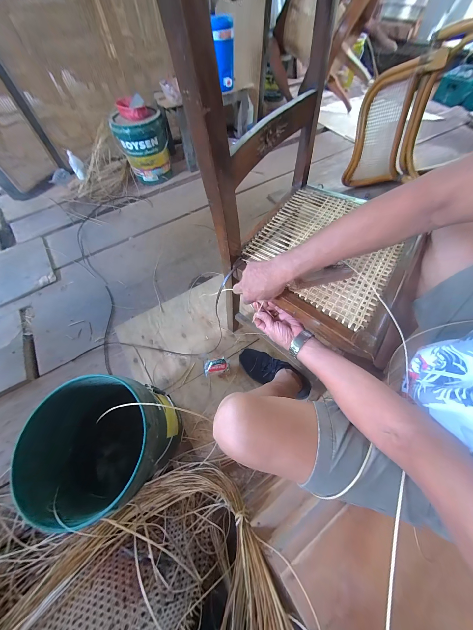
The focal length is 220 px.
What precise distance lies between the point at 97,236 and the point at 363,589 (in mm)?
1602

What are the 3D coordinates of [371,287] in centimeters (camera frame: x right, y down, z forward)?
(30.5, -6.2, 48.9)

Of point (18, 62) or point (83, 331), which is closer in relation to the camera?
point (83, 331)

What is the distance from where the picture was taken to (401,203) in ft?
0.957

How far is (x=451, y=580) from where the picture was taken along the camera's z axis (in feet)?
1.215

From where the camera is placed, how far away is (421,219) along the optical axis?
0.950ft

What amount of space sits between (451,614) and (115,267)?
1.452 metres

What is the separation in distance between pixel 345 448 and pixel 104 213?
1.600 metres

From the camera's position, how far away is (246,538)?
0.469m

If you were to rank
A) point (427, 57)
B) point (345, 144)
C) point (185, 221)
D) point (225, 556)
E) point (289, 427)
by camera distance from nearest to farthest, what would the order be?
1. point (289, 427)
2. point (225, 556)
3. point (427, 57)
4. point (185, 221)
5. point (345, 144)

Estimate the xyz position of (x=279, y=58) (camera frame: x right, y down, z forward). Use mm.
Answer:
(355, -2107, 1777)

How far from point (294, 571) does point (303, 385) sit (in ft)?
1.358

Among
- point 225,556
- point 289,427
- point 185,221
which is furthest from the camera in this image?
point 185,221

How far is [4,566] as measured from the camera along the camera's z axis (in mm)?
619

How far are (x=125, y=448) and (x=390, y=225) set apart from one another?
788mm

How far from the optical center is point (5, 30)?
45.24 inches

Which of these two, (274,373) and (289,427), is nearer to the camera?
(289,427)

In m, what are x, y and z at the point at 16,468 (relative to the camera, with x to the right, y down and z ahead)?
(-0.468, 0.328, 0.462)

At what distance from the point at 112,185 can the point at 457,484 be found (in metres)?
1.858

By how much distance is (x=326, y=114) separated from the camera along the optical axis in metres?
1.731

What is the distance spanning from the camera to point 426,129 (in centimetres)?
156.1

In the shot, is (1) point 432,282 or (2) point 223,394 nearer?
(1) point 432,282

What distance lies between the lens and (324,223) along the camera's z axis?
1.973ft
